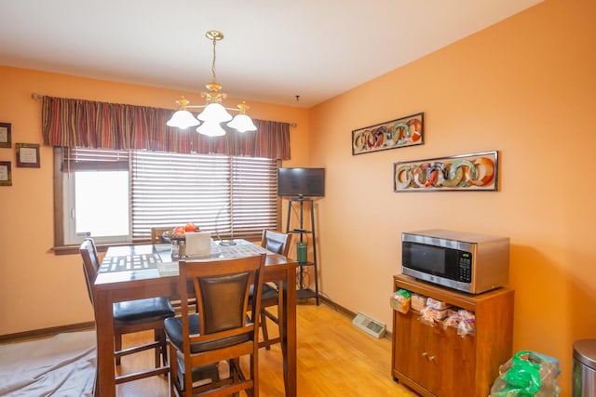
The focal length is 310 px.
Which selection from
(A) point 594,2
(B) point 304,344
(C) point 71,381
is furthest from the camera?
(B) point 304,344

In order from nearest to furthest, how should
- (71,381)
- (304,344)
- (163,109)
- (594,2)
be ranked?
(594,2) → (71,381) → (304,344) → (163,109)

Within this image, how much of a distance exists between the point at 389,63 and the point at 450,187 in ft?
4.07

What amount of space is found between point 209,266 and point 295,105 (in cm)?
308

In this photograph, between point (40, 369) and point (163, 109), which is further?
point (163, 109)

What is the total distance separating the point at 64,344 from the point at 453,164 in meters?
3.64

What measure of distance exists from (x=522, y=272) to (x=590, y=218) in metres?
0.49

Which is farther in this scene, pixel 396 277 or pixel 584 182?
pixel 396 277

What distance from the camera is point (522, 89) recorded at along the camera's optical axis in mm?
1979

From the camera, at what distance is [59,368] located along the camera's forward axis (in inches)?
94.7

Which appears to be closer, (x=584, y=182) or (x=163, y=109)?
(x=584, y=182)

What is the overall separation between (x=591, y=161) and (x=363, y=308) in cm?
229

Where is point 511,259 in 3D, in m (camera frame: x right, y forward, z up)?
(1.40, 2.04, -0.40)

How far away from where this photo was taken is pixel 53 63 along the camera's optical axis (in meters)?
2.78

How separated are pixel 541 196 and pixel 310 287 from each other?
9.64 feet

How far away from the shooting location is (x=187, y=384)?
62.6 inches

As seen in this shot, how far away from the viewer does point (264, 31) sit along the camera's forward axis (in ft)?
7.31

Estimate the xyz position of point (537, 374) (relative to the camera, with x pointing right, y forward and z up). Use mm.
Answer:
(1234, 1602, -906)

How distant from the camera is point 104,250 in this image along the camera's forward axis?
126 inches

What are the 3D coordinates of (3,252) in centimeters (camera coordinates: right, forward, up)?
(-270, 285, -50)

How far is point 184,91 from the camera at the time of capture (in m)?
3.54

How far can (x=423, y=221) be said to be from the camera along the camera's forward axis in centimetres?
263

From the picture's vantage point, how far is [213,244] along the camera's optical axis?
2705mm
